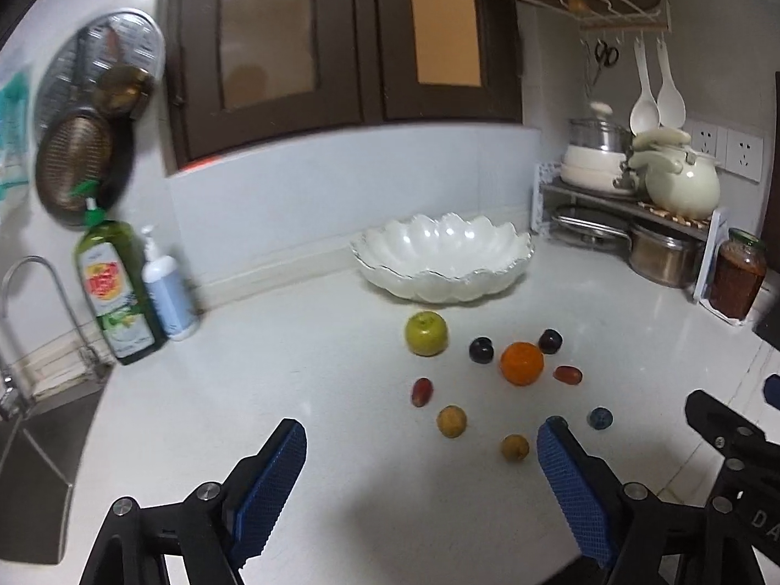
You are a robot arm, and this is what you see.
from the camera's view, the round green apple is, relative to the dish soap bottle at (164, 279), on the right.
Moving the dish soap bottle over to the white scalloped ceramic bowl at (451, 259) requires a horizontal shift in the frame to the right.
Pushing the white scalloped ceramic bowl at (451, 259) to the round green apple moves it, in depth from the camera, closer
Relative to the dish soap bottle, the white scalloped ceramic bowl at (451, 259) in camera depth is farther.
